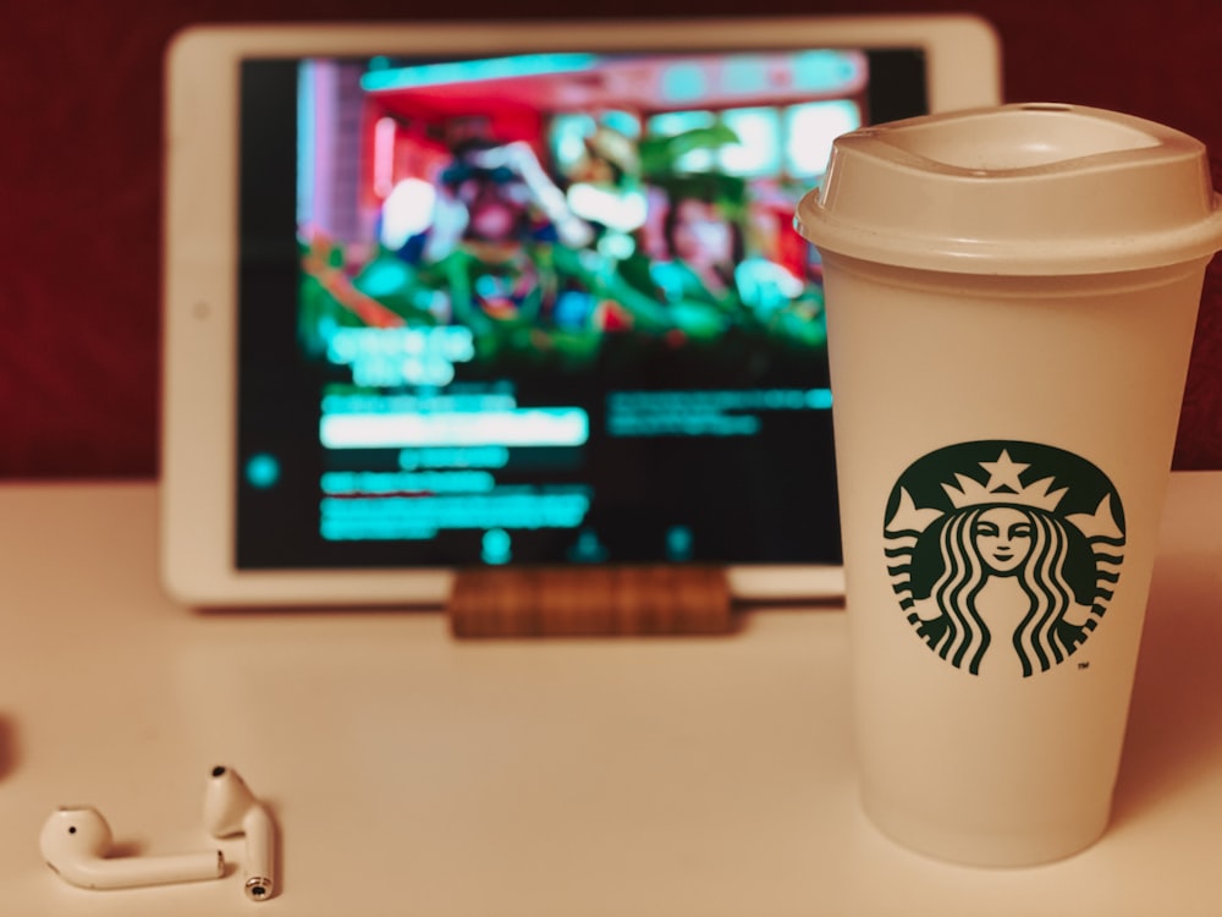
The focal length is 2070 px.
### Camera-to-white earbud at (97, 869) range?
17.9 in

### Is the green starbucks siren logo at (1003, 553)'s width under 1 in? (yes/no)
No

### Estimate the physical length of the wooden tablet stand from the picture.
3.0 in

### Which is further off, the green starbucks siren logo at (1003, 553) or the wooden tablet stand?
The wooden tablet stand

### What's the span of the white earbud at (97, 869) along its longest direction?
1.6 in

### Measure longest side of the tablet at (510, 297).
9.9 in

